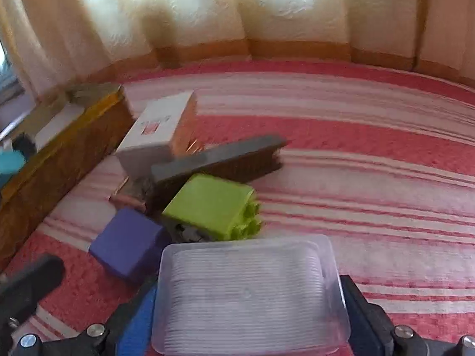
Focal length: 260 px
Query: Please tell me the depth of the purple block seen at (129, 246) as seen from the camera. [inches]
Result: 5.1 inches
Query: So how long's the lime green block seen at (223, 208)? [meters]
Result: 0.046 meters
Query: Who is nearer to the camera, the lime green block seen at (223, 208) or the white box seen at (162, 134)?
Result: the lime green block
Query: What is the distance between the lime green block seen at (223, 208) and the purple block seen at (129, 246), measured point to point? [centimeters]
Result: 5.7 centimeters
